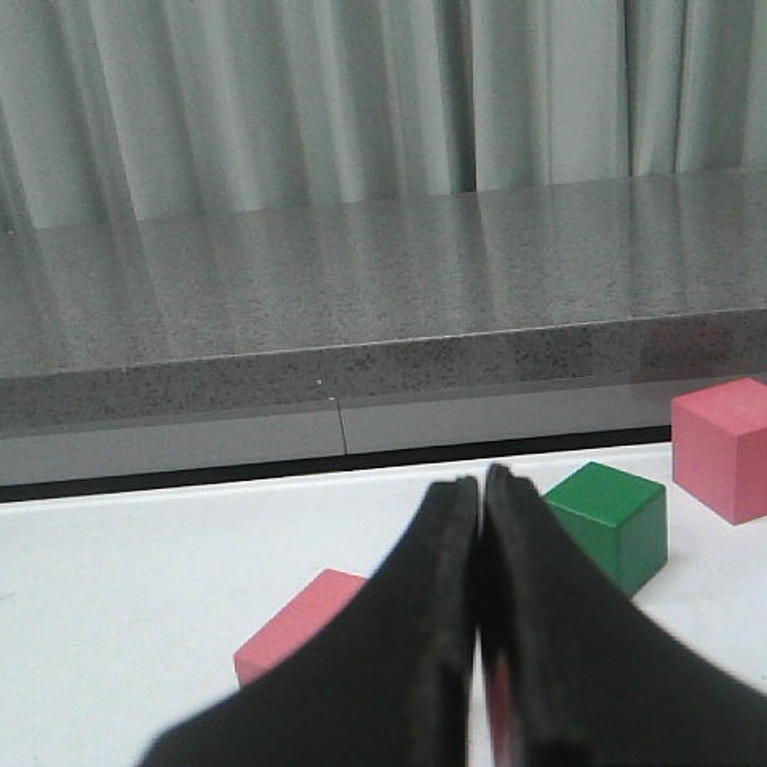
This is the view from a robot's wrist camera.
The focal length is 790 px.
Operator check: the green cube at (611, 510) left or right of TCP? Tell me briefly.
=> From what I can see, right.
Operator question: is the pink cube at (745, 438) to the gripper's left in this view?
=> No.
would 100 mm of forward travel leave the gripper short of the pink cube at (745, 438)
=> Yes.
